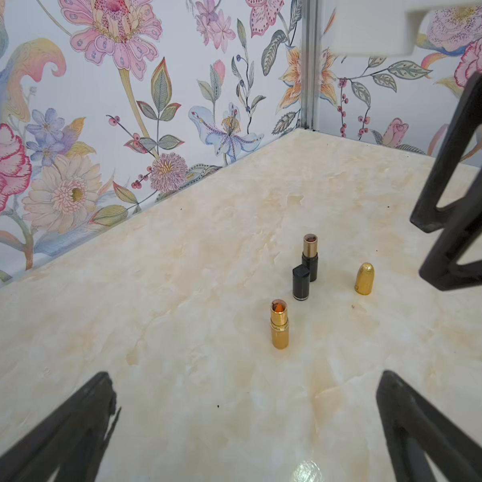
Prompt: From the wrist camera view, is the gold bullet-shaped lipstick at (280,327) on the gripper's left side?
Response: no

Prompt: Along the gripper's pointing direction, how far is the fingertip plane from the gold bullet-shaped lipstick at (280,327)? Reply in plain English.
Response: Ignoring sideways offset, the gold bullet-shaped lipstick at (280,327) is ahead of the fingertips along the tool axis by 5.6 inches.

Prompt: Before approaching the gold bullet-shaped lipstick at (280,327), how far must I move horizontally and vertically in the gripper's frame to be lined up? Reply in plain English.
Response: To line the gripper up with the gold bullet-shaped lipstick at (280,327) in its own frame, it should move 1.4 inches right and 4.5 inches down.

